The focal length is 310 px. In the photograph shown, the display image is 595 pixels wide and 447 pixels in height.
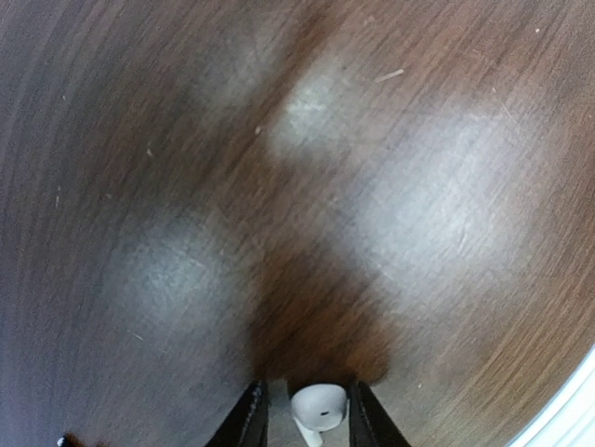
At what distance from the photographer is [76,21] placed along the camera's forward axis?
0.066 metres

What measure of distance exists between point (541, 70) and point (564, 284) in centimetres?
7.6

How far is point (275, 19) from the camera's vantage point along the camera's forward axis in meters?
0.070

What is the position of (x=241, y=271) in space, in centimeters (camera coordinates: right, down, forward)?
(-1.8, 1.1, 8.5)

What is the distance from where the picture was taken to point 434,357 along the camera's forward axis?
92 mm

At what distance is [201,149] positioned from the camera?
7.7 cm

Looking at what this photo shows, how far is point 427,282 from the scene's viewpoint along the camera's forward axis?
8.6cm

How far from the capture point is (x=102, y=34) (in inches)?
2.68

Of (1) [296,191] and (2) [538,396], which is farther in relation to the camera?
(2) [538,396]

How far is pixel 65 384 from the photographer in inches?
3.74

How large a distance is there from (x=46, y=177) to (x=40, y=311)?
0.170ft

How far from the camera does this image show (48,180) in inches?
3.04

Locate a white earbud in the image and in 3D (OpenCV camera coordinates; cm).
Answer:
[319,408], at (0.4, 5.4, 8.6)

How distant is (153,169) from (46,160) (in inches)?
1.70

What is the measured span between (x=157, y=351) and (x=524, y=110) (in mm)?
140

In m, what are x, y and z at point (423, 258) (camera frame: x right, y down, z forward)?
(0.034, 0.007, 0.085)

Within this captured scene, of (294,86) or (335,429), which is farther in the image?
(335,429)

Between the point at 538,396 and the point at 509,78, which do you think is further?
the point at 538,396
